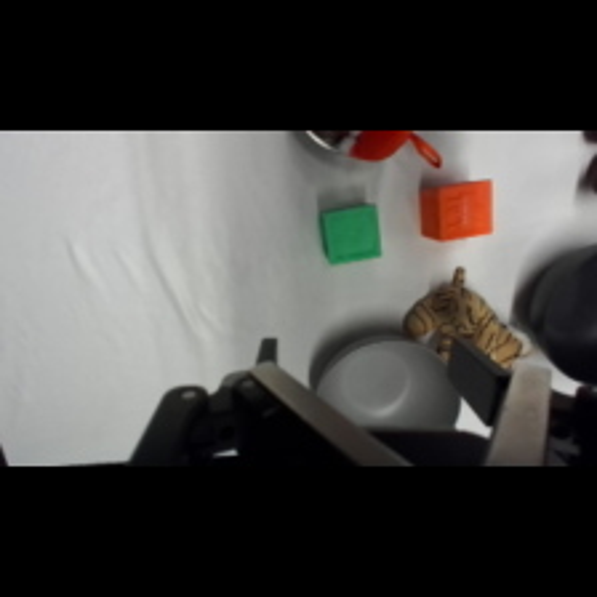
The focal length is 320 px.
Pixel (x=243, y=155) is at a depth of 0.36 meters.
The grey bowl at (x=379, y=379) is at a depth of 0.43 meters.
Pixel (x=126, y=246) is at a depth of 0.38 meters.
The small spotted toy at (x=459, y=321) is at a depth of 0.34 meters.
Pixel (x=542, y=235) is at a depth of 0.39 meters.
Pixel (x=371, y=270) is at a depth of 0.40 meters.
